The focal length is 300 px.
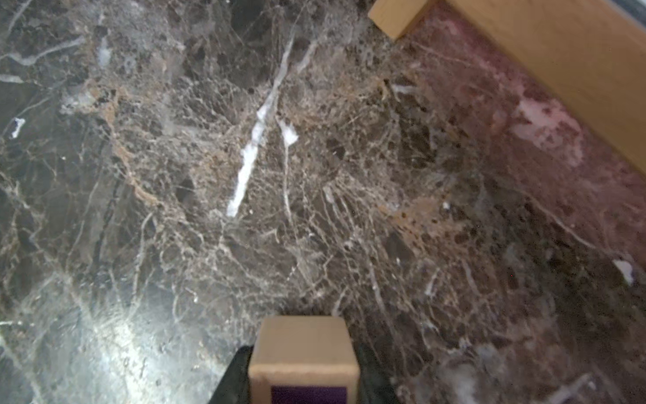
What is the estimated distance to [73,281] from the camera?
11.2 cm

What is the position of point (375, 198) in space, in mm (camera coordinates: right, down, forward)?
(21, -1, 126)

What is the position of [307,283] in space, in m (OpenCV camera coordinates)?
(-0.007, 0.030, 0.117)

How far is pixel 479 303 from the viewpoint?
12.0cm

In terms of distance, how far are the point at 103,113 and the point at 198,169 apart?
2.09 inches

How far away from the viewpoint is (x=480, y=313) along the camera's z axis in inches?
4.70

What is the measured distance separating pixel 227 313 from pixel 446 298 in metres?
0.085

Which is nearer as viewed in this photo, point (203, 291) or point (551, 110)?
point (203, 291)

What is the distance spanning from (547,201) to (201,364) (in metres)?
0.151

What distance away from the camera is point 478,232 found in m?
0.126

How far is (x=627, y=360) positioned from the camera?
119 mm

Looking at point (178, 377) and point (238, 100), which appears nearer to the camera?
point (178, 377)

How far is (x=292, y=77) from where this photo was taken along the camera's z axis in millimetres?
136

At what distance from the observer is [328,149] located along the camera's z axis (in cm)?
13.0

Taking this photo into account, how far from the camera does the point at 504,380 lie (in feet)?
0.378

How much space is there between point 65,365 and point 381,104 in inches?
6.37

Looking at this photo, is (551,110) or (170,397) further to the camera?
(551,110)

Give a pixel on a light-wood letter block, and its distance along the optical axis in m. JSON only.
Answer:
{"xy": [303, 382], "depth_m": 0.079}
